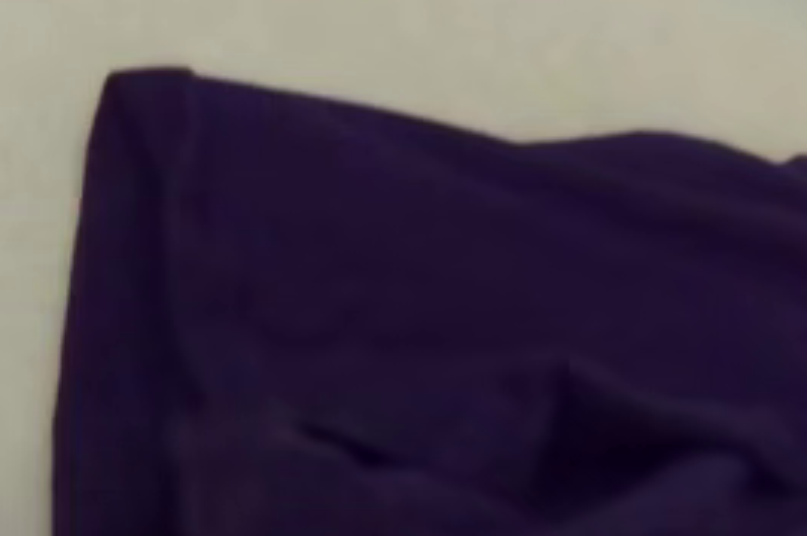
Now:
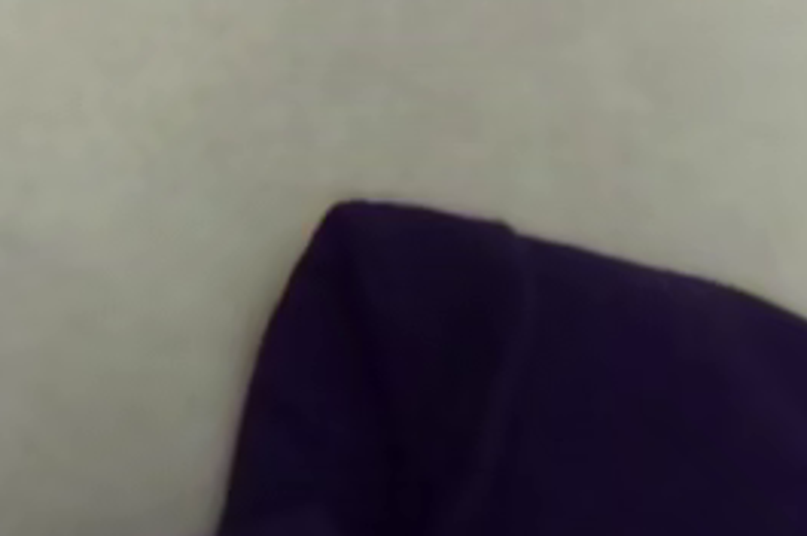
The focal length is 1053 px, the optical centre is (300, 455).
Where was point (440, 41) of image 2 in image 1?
[160, 35]
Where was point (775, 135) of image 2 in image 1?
[363, 50]
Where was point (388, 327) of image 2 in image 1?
[143, 135]
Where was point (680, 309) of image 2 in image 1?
[288, 102]
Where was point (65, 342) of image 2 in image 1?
out of view
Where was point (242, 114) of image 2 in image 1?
[65, 75]
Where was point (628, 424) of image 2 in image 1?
[266, 148]
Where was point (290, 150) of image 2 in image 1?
[91, 87]
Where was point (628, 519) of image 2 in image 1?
[274, 184]
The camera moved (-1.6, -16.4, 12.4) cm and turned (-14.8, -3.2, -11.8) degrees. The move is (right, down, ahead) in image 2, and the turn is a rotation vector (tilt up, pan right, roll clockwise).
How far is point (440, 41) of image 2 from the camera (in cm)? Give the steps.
Match in image 1: (160, 35)
Lens distortion: too large to triangulate
Depth by eye ≈ 17.7 cm
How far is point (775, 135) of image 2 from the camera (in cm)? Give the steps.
Match in image 1: (363, 50)
Lens distortion: too large to triangulate
Depth by eye ≈ 19.6 cm
